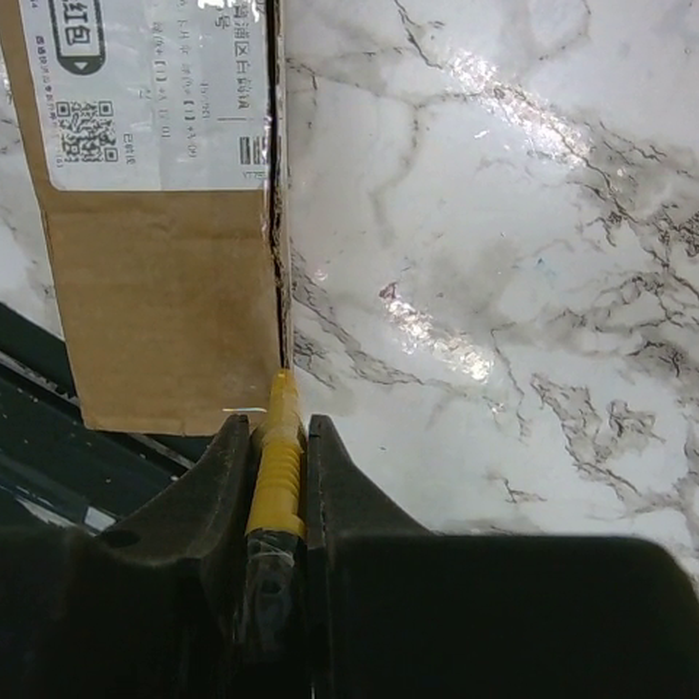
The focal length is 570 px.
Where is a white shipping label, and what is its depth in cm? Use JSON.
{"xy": [152, 93], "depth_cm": 15.2}
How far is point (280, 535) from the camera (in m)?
0.082
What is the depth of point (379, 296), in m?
0.253
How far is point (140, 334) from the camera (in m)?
0.182
